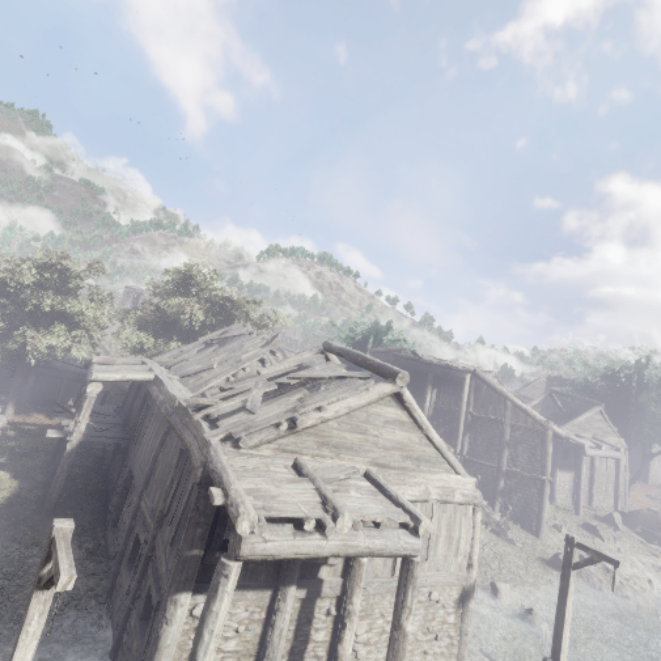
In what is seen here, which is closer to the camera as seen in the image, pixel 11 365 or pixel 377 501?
pixel 377 501

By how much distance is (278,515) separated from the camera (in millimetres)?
8203

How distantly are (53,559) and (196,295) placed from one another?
23.8 metres

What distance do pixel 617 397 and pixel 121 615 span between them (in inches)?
1860

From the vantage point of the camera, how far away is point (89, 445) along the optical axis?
79.1 ft

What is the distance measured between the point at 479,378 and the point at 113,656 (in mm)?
25024

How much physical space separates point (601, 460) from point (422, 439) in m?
32.6

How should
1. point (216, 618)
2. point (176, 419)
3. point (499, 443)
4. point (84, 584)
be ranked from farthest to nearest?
point (499, 443) > point (84, 584) > point (176, 419) > point (216, 618)

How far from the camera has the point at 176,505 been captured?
34.4 ft

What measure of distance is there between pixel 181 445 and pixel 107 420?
405 inches

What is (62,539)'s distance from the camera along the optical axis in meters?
6.23

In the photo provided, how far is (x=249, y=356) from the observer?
58.4ft

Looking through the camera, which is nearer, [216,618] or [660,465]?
[216,618]

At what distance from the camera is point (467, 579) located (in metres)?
14.0

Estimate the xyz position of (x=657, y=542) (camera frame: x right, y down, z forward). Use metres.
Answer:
(22.34, 14.52, 30.78)

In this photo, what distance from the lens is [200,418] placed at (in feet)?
37.8

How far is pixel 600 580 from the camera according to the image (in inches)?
931

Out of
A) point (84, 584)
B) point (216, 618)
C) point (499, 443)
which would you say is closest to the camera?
point (216, 618)

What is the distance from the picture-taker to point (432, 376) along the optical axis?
2868 cm

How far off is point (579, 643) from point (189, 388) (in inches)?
751

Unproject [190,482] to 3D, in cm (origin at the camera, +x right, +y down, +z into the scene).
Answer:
(-339, 365, 1010)

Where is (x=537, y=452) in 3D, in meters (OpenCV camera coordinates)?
(12.91, 7.63, 27.49)

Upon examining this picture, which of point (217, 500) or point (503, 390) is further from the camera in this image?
point (503, 390)
